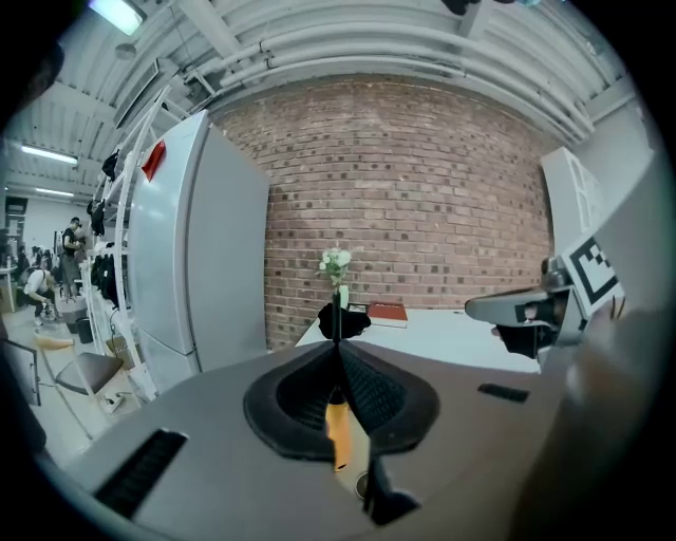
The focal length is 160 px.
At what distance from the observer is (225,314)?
579 mm

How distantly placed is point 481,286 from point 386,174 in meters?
0.893

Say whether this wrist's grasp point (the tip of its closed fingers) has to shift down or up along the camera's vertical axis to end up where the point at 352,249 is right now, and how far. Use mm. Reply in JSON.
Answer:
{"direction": "up", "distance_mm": 153}

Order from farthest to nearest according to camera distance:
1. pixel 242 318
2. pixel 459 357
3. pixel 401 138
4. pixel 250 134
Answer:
1. pixel 250 134
2. pixel 401 138
3. pixel 242 318
4. pixel 459 357

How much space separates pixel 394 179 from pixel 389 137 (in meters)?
0.299

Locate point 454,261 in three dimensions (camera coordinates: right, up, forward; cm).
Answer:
(68.5, 3.7, 80.1)

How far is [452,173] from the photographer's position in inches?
30.27

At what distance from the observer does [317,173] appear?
0.879 m

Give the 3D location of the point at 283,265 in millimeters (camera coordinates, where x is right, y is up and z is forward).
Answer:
(-317, 13, 935)

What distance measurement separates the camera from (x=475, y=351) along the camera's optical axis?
385 millimetres

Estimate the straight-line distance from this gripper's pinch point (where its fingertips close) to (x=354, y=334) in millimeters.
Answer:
460

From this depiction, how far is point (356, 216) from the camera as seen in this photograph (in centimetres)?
86.4

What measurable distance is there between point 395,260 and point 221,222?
849 mm

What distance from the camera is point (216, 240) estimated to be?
0.520m

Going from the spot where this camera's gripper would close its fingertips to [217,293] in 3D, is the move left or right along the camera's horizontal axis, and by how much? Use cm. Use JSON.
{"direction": "left", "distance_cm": 47.3}

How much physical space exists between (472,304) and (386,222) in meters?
0.749

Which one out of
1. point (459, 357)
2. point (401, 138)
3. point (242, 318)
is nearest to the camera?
point (459, 357)

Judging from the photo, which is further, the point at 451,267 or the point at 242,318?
the point at 451,267

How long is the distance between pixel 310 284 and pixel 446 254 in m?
0.809

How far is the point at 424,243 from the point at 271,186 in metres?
0.987

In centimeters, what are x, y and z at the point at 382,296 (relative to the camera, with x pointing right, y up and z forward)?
(26.1, -16.0, 86.8)

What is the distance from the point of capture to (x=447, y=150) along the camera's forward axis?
760 millimetres

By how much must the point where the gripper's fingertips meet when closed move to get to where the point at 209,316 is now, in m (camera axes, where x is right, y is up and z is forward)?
(-0.482, -0.129, 0.384)

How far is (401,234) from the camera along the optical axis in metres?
0.836

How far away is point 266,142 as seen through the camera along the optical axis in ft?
2.994

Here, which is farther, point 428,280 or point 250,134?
point 250,134

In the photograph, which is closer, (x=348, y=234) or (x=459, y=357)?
(x=459, y=357)
